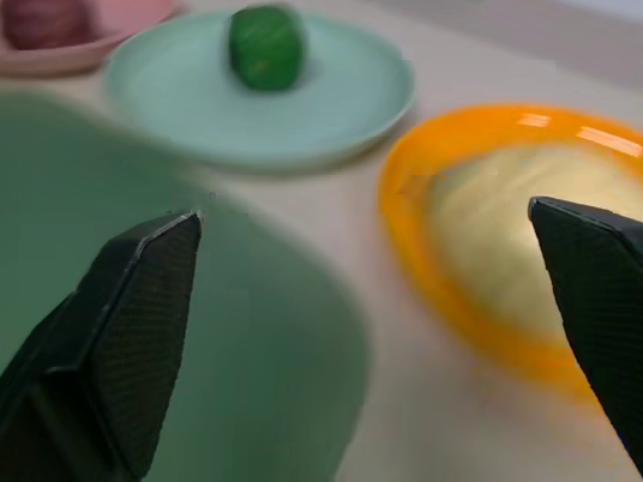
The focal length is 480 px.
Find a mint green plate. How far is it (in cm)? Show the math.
Pixel: (172, 85)
Edge pixels: (105, 86), (412, 95)
Size in pixels = sqrt((412 - 105)^2 + (95 - 86)^2) = 307 px
Real size: about 18.4 cm
Depth = focal length * real size / size in pixels = 480 * 18.4 / 307 = 28.8 cm
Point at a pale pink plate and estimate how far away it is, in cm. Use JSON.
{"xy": [134, 1], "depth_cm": 39.8}
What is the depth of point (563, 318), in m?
0.088
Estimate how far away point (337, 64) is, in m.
0.342
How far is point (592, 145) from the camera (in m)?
0.277
